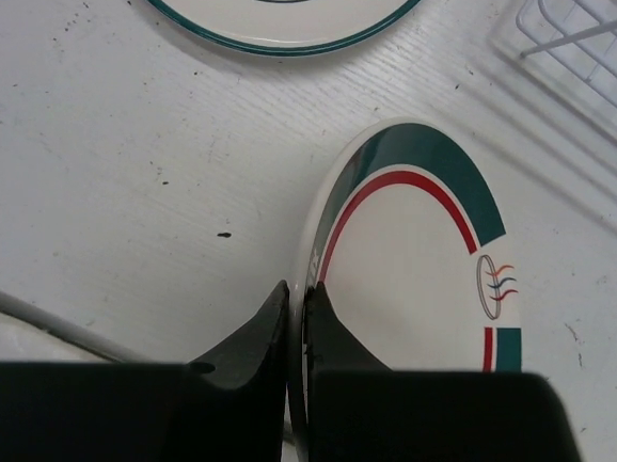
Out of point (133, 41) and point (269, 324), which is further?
point (133, 41)

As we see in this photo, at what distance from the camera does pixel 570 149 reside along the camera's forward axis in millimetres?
254

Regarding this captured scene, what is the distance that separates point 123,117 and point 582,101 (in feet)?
0.888

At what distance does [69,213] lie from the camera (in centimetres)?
24.7

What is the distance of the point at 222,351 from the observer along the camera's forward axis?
3.39 inches

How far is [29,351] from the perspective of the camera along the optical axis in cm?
25.5

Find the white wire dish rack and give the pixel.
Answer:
[601,32]

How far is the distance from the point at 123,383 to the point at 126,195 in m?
0.235

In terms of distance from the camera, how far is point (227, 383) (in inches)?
2.43

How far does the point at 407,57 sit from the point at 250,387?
0.748 ft

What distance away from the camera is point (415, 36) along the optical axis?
0.239m

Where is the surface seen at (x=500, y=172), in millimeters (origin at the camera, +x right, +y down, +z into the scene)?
(117, -36, 254)

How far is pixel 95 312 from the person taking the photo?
0.257 meters

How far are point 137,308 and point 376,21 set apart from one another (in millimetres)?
214

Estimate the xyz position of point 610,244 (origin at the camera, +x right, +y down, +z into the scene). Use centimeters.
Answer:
(19.6, 0.9, 26.4)

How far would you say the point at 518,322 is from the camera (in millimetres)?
256

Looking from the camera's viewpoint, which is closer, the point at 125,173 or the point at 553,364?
the point at 125,173

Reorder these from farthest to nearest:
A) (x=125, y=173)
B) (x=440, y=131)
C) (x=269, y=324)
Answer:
(x=125, y=173) → (x=440, y=131) → (x=269, y=324)
